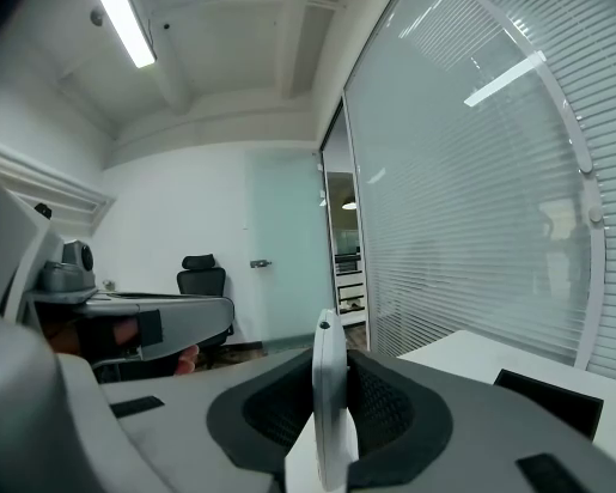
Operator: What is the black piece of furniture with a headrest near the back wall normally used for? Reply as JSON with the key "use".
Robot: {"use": "sitting"}
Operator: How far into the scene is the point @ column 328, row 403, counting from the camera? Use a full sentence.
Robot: Relative to the camera, the point @ column 328, row 403 sits at a depth of 65 mm.
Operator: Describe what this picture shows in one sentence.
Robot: A wide-angle view of a white-walled office with a black chair, a frosted glass door and glass partition with blinds, and grey and black gripper parts in the foreground.
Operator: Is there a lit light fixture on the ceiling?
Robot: Yes, a bright light is on overhead.
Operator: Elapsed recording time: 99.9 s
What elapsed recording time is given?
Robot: 99.9 s
